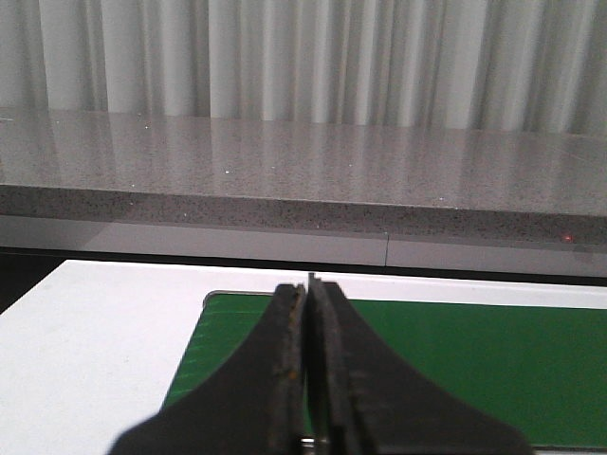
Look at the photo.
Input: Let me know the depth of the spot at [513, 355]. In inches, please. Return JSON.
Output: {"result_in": 13.2}
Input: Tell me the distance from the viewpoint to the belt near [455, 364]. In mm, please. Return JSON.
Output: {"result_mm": 324}
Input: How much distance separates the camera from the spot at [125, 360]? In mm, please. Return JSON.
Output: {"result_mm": 421}
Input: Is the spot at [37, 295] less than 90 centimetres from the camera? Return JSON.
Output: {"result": true}
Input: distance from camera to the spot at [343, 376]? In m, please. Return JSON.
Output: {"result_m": 0.076}
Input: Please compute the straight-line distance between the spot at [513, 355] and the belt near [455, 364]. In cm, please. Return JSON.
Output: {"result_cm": 4.6}
